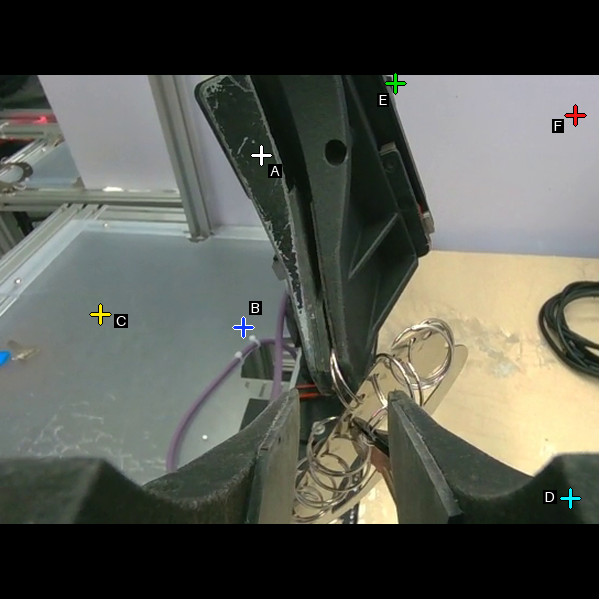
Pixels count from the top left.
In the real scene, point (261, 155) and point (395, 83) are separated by 0.504 m, point to point.
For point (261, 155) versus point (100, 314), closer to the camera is point (261, 155).
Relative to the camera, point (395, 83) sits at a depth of 0.606 m.
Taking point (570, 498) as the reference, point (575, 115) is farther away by 0.547 m.
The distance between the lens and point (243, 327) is 0.621 m.
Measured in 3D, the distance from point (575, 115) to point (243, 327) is 0.507 m.
